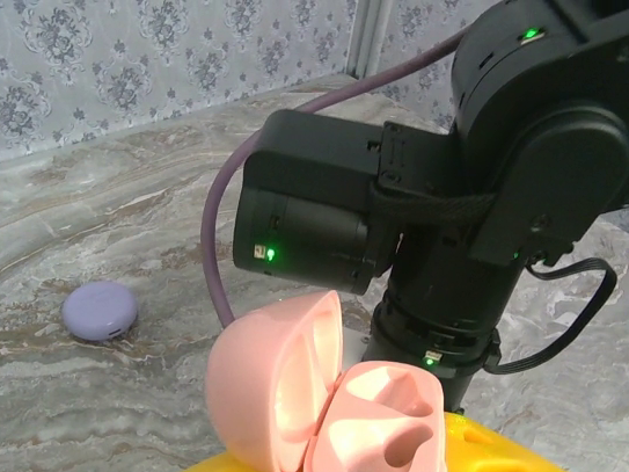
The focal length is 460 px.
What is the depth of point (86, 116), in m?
0.513
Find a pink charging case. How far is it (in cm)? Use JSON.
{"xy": [361, 431], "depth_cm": 6.9}
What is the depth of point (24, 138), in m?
0.475
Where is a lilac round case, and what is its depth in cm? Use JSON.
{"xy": [99, 312], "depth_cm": 33.0}
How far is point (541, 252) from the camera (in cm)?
16.4
